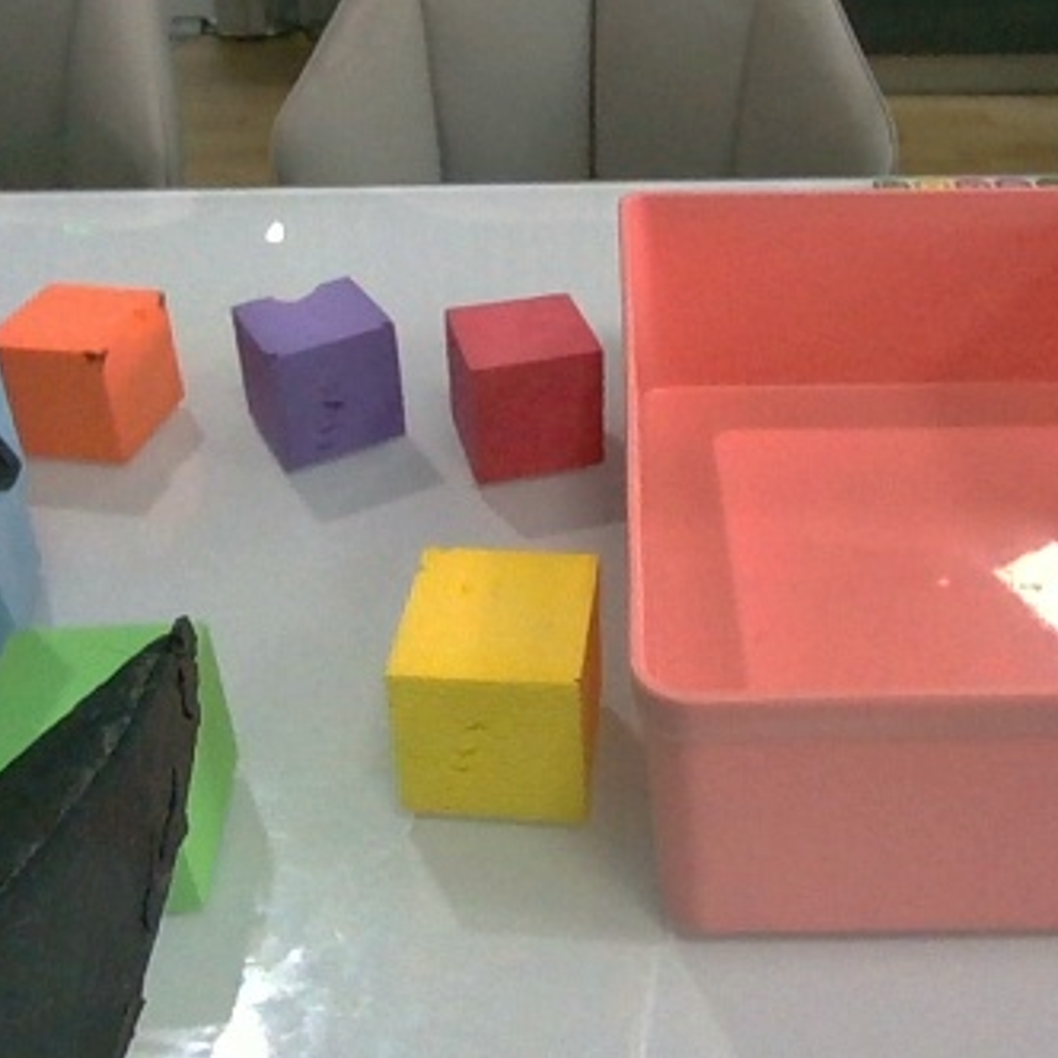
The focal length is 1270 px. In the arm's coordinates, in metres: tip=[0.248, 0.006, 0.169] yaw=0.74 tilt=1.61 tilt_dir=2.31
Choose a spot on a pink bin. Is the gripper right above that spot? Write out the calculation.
Pink bin: pixel (983, 798)
Going straight down, the gripper lands: below the picture
Error right in the picture: about 0.092 m
Error up in the picture: about 0.163 m
Picture right, in the arm's axes = (cos(yaw), sin(yaw)) = (cos(0.74), sin(0.74)) = (0.738, 0.674)
Picture up, in the arm's axes = (-sin(yaw), cos(yaw)) = (-0.674, 0.738)
Move = error right * picture right + error up * picture up = 0.092 * (0.738, 0.674) + 0.163 * (-0.674, 0.738) = (-0.042, 0.182) m
Goal = tip + move = (0.248, 0.006) + (-0.042, 0.182) = (0.206, 0.188) m
Length of the move = sqrt((-0.042)^2 + 0.182^2) = 0.187 m
Lined up (within 0.02 m)? 0.187 >= 0.02, so no
